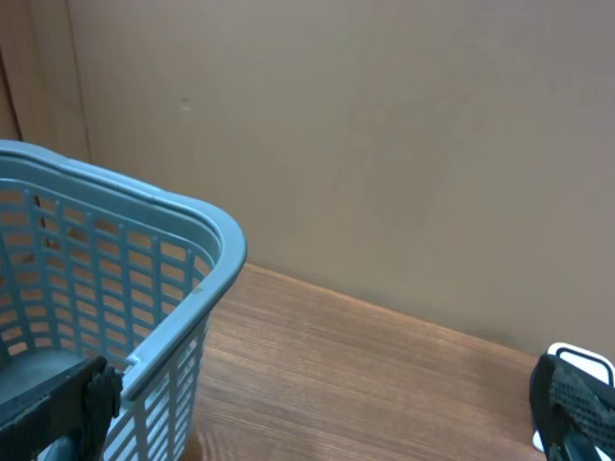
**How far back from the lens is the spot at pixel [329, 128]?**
approx. 57.9 centimeters

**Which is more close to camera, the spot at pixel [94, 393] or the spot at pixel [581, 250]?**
the spot at pixel [94, 393]

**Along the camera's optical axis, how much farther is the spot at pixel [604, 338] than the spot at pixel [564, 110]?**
approx. 13.4 centimeters

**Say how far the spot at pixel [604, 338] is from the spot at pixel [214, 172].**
approx. 65.8 centimeters

